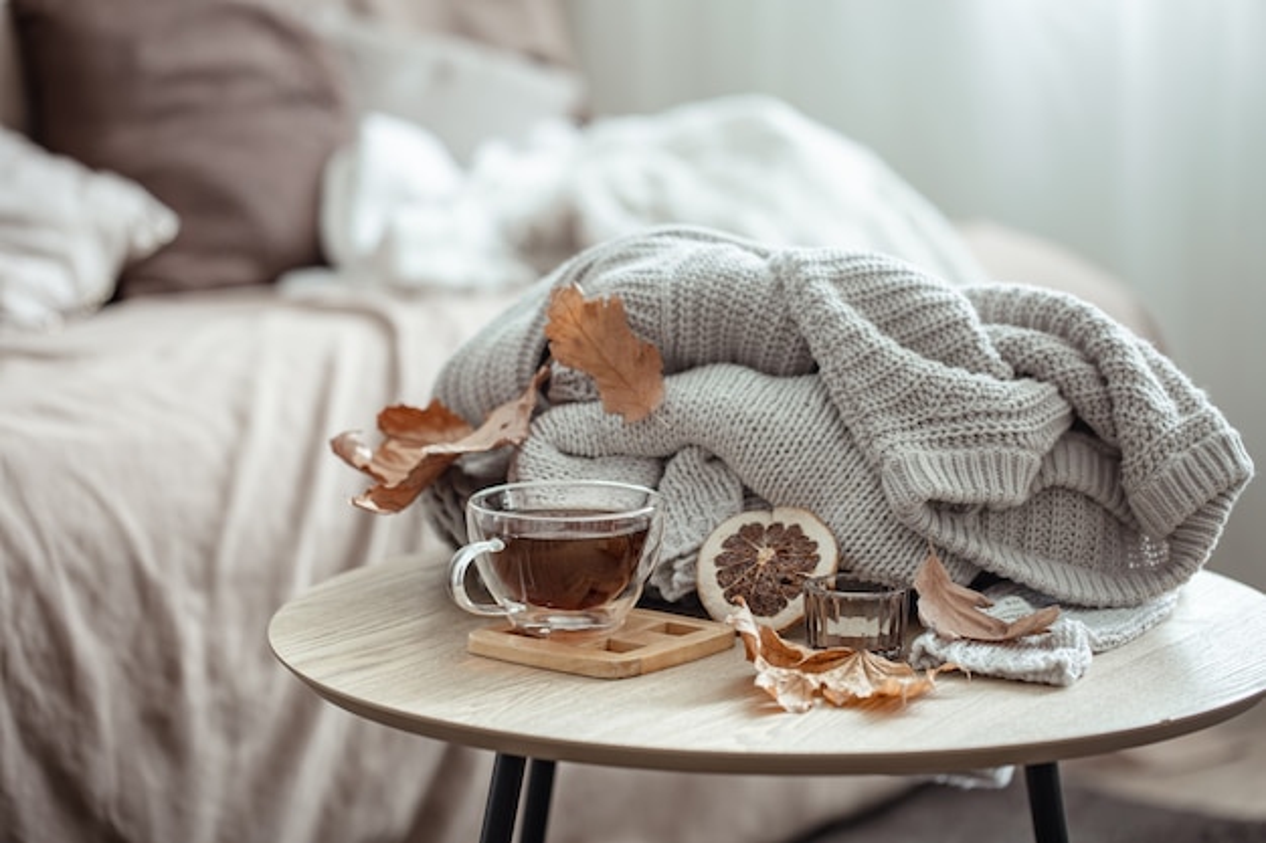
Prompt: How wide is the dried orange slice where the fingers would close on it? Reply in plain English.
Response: That'd be about 0.08 m.

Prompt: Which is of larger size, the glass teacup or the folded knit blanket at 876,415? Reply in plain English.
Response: The folded knit blanket is bigger in reality.

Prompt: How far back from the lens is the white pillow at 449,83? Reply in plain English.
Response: The white pillow at 449,83 sits about 2.78 m away.

